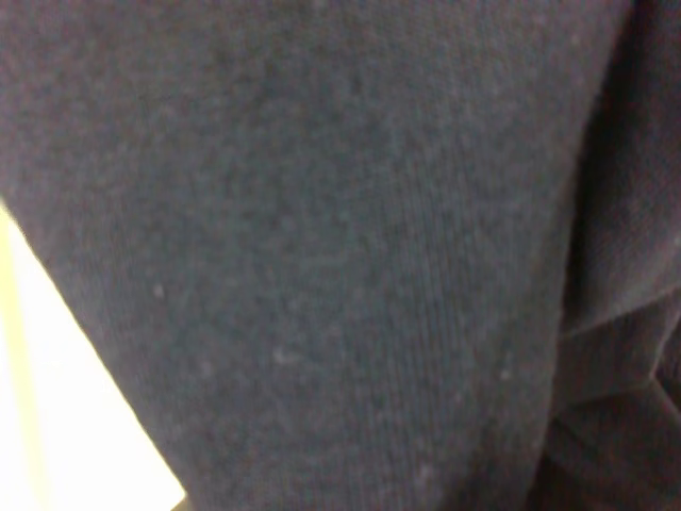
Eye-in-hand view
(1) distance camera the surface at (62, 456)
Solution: 26.1 cm.
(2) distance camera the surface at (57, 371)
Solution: 25.2 cm.
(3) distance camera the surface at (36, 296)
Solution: 24.5 cm.
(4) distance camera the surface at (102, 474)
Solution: 25.9 cm.
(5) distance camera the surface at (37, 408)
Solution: 25.8 cm.
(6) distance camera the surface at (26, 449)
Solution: 26.5 cm.
